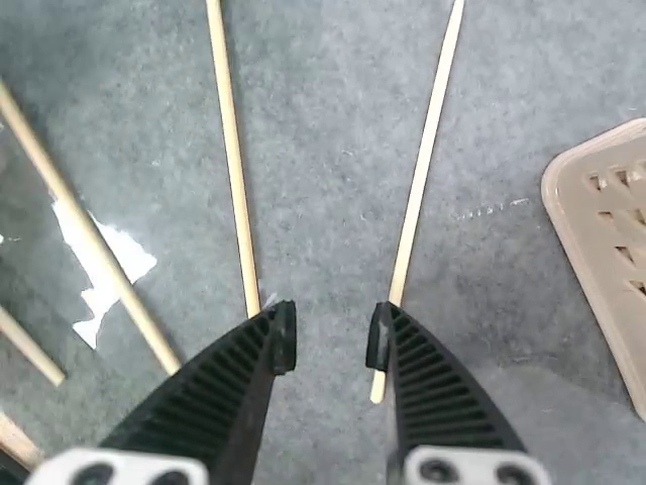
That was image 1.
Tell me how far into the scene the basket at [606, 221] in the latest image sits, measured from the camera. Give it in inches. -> 7.3 inches
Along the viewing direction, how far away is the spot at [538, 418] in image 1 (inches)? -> 8.7 inches
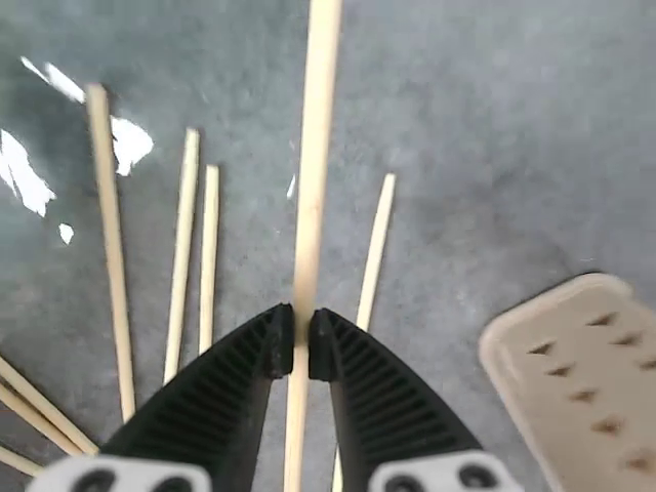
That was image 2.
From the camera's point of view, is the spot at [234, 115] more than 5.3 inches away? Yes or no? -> yes
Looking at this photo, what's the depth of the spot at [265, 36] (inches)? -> 6.9 inches
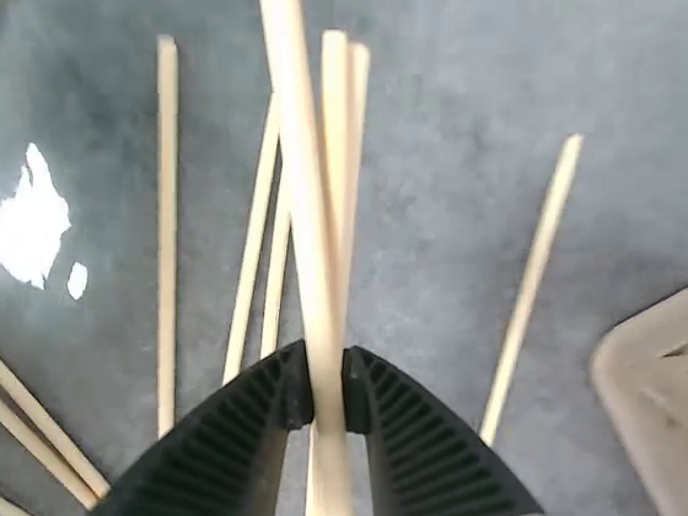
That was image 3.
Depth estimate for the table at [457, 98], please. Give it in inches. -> 8.1 inches
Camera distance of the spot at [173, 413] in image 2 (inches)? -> 3.4 inches
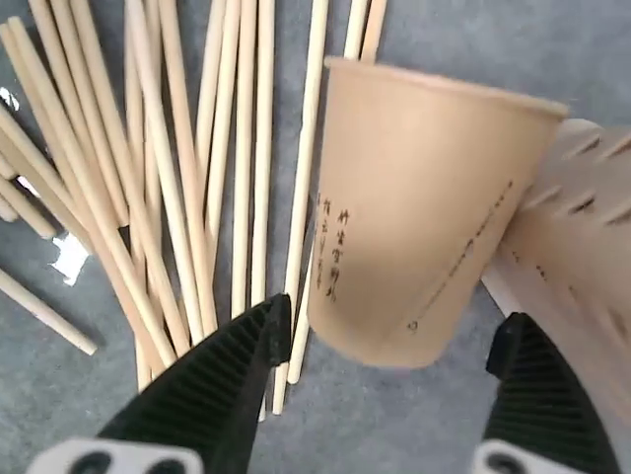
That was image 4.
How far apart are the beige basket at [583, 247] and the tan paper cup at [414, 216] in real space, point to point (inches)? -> 1.7 inches
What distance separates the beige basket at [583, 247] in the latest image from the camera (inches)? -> 4.5 inches
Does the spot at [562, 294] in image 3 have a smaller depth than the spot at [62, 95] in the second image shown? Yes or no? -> no
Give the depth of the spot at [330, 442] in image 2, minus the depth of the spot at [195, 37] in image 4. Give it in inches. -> 3.0 inches
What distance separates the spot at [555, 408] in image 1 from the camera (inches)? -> 8.7 inches
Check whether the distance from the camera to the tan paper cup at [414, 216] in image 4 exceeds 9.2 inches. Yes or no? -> no
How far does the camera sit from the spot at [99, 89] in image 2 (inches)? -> 7.1 inches
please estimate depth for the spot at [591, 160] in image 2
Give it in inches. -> 7.7 inches
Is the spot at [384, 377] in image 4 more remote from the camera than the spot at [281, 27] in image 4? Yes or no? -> yes
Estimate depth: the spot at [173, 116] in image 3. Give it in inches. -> 8.1 inches
